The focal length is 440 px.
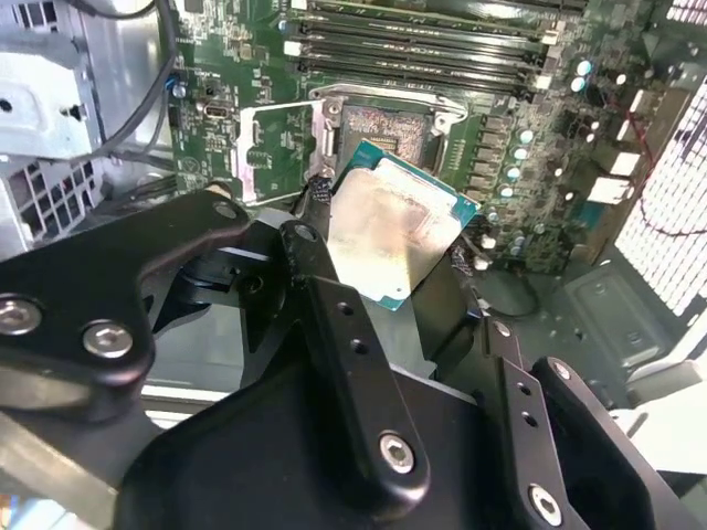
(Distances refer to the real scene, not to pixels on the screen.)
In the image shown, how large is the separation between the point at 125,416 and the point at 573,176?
0.320 meters

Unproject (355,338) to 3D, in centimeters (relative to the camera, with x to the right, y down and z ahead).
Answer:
(0.1, 1.4, 8.0)

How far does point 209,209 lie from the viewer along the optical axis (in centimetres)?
10.0

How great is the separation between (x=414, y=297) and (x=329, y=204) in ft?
0.154

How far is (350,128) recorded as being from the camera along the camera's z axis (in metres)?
0.286

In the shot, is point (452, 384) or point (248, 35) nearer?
point (452, 384)

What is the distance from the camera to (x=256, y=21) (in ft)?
0.839

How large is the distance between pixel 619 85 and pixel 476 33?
9.7 cm

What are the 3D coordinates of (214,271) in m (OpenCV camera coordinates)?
(-0.031, 0.002, 0.100)

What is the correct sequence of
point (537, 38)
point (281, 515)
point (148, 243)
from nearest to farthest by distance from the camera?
point (281, 515)
point (148, 243)
point (537, 38)

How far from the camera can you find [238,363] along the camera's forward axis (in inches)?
9.57

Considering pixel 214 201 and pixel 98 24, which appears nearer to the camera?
pixel 214 201

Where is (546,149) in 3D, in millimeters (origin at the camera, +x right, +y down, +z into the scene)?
(133, -77, 298)

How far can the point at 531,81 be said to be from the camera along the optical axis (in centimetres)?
25.9

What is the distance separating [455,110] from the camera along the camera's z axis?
0.282 m

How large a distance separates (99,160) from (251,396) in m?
0.322

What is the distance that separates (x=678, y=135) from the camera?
0.814ft

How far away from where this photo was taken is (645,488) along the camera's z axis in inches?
3.19

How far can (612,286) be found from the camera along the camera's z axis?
10.93 inches

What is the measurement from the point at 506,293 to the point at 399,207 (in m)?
0.225

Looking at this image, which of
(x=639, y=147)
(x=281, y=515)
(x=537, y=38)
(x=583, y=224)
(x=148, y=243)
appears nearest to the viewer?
(x=281, y=515)

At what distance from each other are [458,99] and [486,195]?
7.4cm
